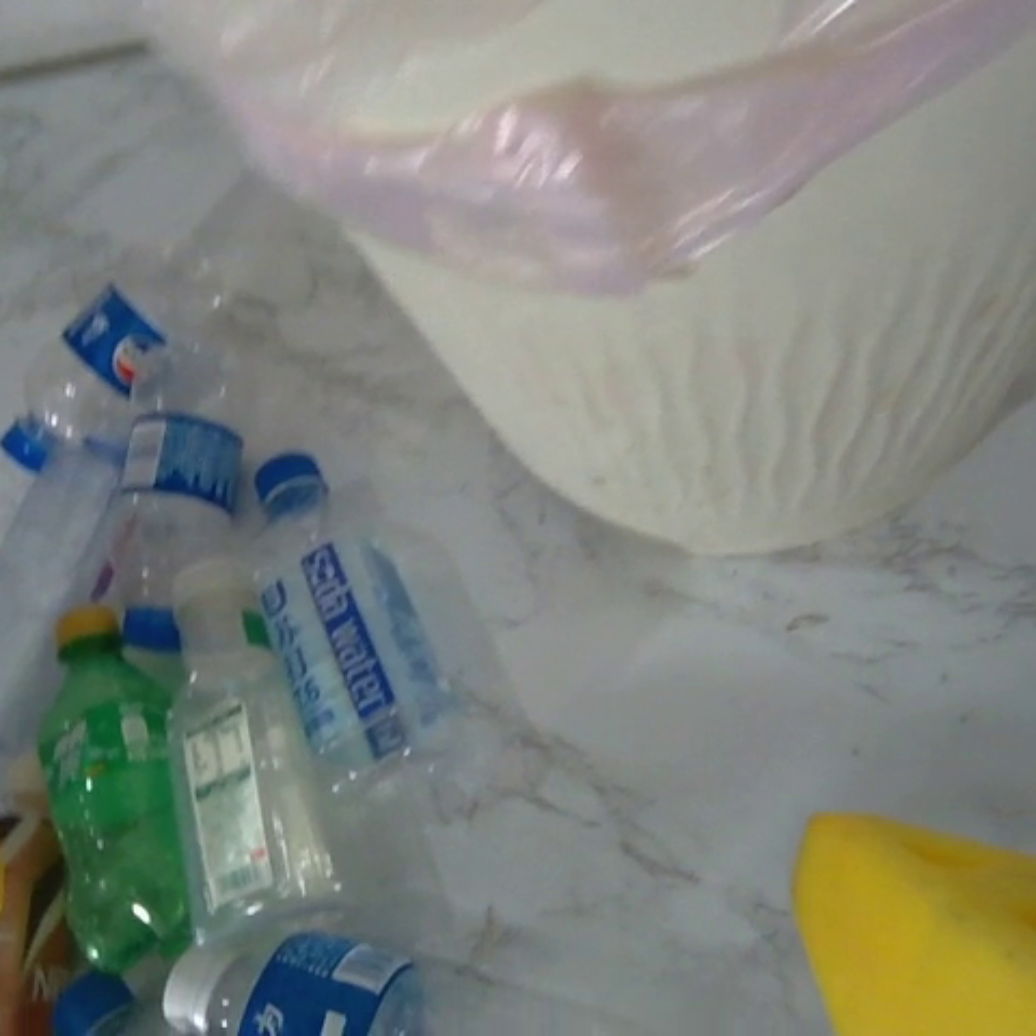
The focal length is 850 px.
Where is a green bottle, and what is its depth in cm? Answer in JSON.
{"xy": [102, 734], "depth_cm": 35.9}
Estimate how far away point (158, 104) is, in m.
0.62
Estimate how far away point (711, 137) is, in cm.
12.7
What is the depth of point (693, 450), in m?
0.25
